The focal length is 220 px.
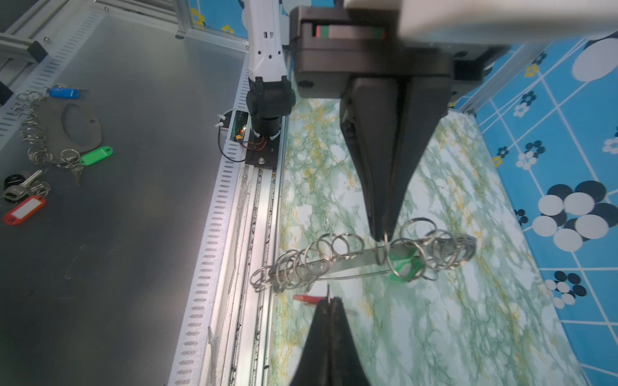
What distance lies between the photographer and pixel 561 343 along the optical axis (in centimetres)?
51.3

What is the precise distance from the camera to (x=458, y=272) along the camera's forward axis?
51.7 cm

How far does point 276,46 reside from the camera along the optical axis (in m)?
0.37

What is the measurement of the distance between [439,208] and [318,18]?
0.59 m

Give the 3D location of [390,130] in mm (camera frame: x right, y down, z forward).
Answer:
(30, -25, 103)

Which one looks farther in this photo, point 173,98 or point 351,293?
point 173,98

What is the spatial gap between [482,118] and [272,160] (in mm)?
828

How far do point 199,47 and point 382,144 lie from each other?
0.70 m

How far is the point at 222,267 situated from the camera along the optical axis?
0.38 meters

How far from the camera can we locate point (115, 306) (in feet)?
1.05

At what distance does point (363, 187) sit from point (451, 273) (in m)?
0.50

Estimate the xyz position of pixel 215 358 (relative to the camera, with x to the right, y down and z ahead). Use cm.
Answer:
(-16.9, 24.3, 32.8)

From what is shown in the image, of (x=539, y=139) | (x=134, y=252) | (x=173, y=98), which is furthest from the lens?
(x=539, y=139)

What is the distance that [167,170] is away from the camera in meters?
0.43

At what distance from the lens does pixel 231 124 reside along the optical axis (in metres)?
0.51

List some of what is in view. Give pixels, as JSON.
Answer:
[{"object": "keyring", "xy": [351, 262]}]

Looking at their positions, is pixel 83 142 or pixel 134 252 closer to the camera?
pixel 134 252

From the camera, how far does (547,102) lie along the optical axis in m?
0.65
